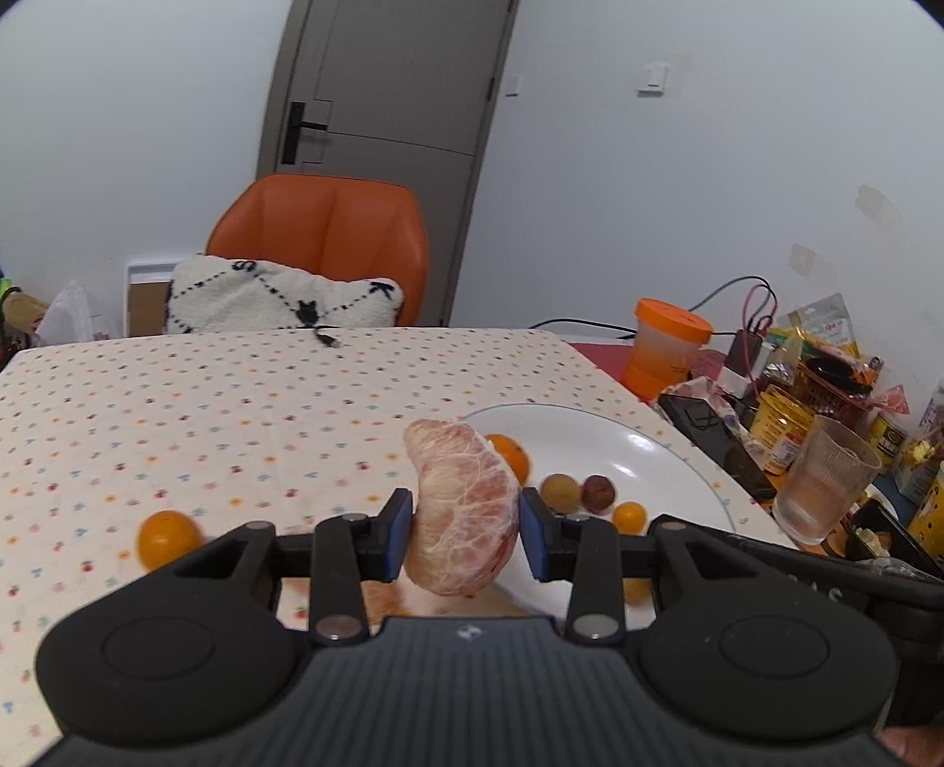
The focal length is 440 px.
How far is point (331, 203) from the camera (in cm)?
85.1
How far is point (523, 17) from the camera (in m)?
1.286
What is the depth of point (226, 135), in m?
1.170
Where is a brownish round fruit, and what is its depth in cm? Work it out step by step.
Position in the image: (597, 494)
Edges: (584, 506), (609, 480)
Apparent span = √((609 - 584)² + (506 - 480)²) = 36 px
Real span ≈ 2.5 cm
Distance from the camera = focal length × real span / apparent span = 440 × 2.5 / 36 = 30.6 cm
